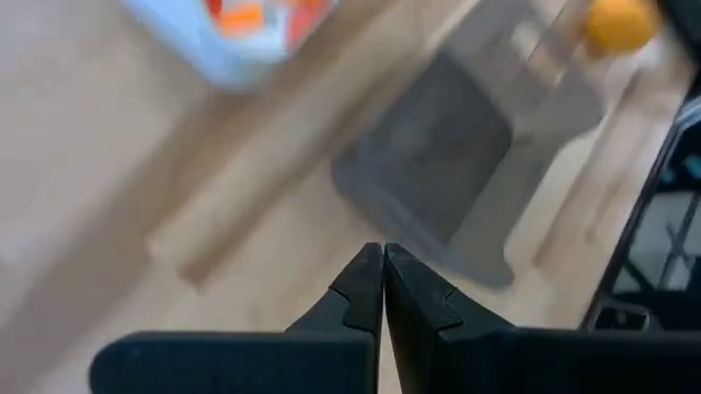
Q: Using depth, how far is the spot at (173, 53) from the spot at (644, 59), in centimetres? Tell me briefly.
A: The distance of the spot at (173, 53) from the spot at (644, 59) is about 55.5 cm.
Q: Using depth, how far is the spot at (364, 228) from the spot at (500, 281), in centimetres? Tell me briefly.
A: The distance of the spot at (364, 228) from the spot at (500, 281) is about 14.9 cm.
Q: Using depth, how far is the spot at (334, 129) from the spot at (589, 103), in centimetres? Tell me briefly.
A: The distance of the spot at (334, 129) from the spot at (589, 103) is about 21.0 cm.
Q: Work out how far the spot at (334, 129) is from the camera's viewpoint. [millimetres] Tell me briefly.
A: In this image, the depth of the spot at (334, 129) is roughly 279 mm.
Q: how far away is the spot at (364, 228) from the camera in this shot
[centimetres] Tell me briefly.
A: The spot at (364, 228) has a depth from the camera of 28.2 cm.
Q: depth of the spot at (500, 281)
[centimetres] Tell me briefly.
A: Seen from the camera, the spot at (500, 281) lies at a depth of 33.3 cm.
